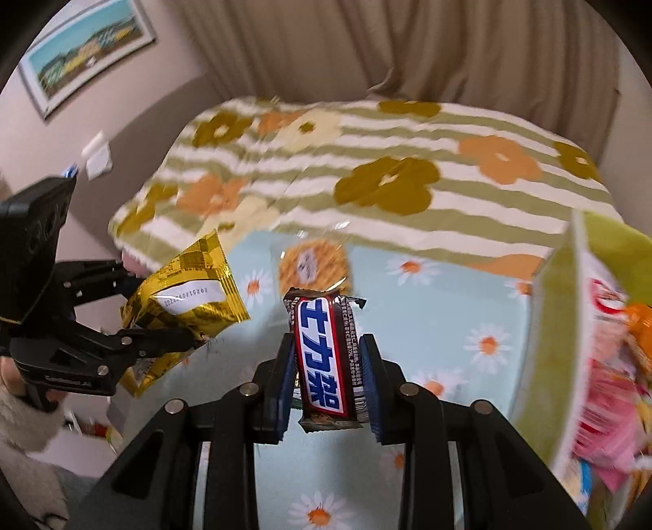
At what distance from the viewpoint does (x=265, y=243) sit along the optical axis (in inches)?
13.46

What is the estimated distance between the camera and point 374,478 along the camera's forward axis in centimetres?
16.4

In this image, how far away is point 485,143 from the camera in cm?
60.1

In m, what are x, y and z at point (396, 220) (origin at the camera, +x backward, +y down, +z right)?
(-0.529, -0.128, 0.157)

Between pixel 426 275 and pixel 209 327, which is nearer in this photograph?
pixel 209 327

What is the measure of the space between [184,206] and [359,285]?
676mm

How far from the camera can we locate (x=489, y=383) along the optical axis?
0.595ft

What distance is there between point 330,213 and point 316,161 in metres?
0.264

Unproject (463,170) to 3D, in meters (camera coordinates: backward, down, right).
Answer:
(-0.566, -0.296, 0.379)

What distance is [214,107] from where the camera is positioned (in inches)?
39.63

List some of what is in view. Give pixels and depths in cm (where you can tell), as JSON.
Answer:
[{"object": "green box", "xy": [571, 325]}, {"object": "daisy-print cloth", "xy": [468, 310], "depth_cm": 22.8}, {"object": "wrapped cracker", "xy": [314, 265], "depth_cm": 26.9}]

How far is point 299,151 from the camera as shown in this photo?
2.551ft

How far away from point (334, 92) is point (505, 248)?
3.707ft

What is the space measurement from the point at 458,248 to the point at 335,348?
1.479ft

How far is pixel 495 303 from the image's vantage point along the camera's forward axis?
0.224m

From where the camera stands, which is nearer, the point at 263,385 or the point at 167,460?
the point at 167,460

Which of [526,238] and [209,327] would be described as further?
[526,238]

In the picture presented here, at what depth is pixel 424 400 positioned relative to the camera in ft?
0.220
